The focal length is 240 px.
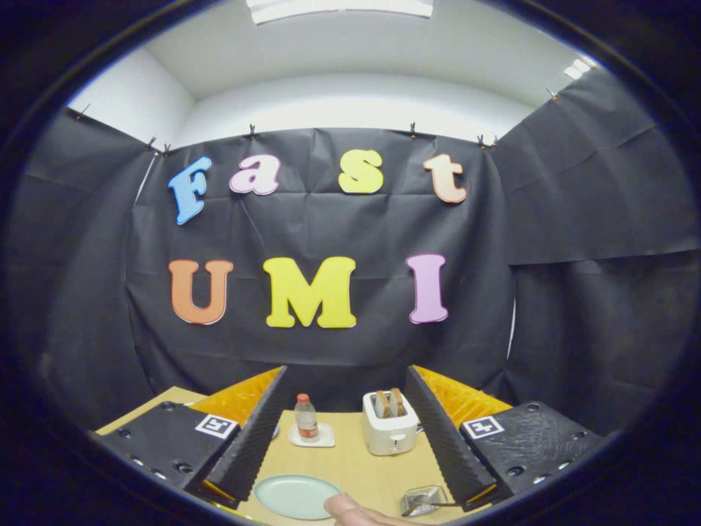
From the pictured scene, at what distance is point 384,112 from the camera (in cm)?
105.3

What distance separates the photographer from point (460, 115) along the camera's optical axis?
105.8cm

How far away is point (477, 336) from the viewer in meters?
0.827

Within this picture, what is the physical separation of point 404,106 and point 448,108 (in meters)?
0.303

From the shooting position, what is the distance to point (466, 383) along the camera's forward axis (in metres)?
0.784

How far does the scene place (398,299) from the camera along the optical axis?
858 mm

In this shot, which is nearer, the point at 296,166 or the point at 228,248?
the point at 228,248

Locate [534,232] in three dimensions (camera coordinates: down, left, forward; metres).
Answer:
(-0.146, -0.734, 0.720)

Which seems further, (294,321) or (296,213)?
(296,213)

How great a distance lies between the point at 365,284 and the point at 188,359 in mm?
863

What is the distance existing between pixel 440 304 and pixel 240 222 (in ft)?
2.923

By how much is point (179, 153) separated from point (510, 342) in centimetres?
204.2

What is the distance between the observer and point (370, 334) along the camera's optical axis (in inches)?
32.70

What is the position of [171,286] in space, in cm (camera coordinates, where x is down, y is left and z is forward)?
(11.4, 79.5, 81.1)

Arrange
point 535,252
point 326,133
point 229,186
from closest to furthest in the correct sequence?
1. point 535,252
2. point 229,186
3. point 326,133

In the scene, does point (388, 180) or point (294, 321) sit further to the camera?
point (388, 180)

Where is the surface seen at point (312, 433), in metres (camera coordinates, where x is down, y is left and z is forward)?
(0.546, 0.108, 0.480)

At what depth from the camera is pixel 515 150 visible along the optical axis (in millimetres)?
760

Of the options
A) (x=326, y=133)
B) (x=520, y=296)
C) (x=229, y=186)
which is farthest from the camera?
(x=326, y=133)

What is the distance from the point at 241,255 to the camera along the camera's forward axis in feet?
2.843

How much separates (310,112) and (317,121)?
4.76 inches

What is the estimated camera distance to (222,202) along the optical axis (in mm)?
900

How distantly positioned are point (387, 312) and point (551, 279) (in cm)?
65.8
